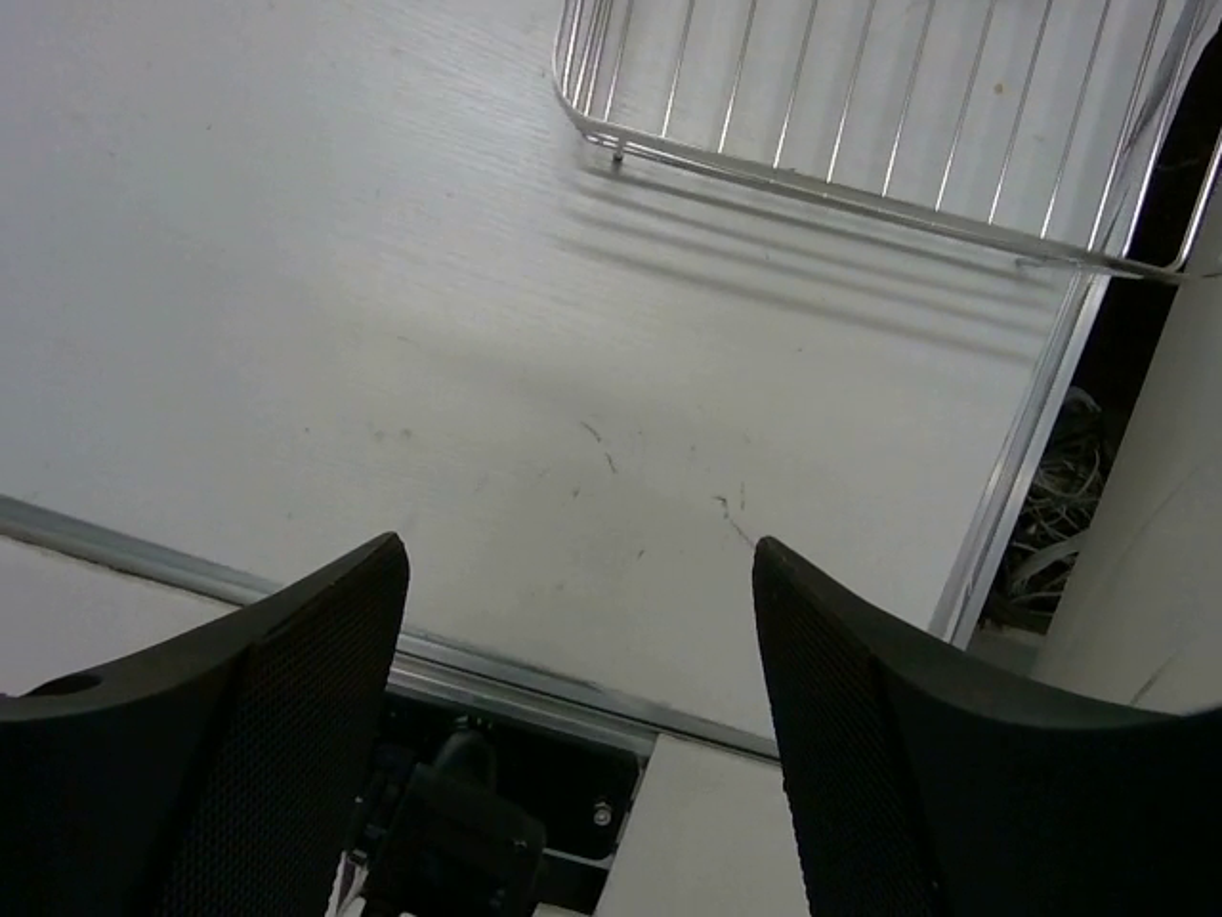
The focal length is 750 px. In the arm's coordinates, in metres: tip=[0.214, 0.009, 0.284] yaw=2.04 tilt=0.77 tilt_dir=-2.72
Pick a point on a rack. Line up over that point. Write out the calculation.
Rack: pixel (1003, 125)
Going straight down, the gripper lands at: (580, 441)
Gap right in the image ≈ 0.233 m
Gap up in the image ≈ 0.176 m
Image right, in the arm's axes = (cos(yaw), sin(yaw)) = (cos(2.04), sin(2.04)) = (-0.452, 0.892)
Image up, in the arm's axes = (-sin(yaw), cos(yaw)) = (-0.892, -0.452)
Move = gap right × image right + gap up × image up = 0.233 × (-0.452, 0.892) + 0.176 × (-0.892, -0.452) = (-0.262, 0.128) m
Target = tip + move = (0.214, 0.009) + (-0.262, 0.128) = (-0.048, 0.137) m
Length of the move = √((-0.262)² + 0.128²) = 0.292 m
Lined up before the move (within 0.02 m)? 0.292 ≥ 0.02, so no
